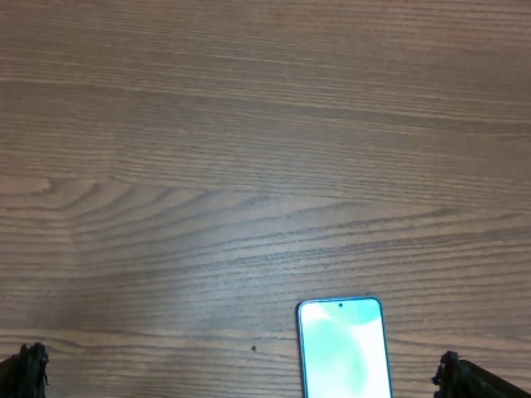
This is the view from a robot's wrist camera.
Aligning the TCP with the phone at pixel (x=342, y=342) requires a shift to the right.
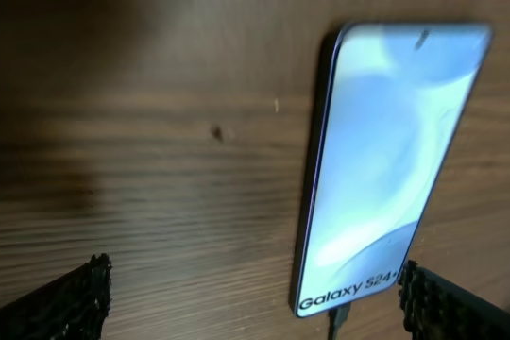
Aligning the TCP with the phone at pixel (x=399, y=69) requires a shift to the right.
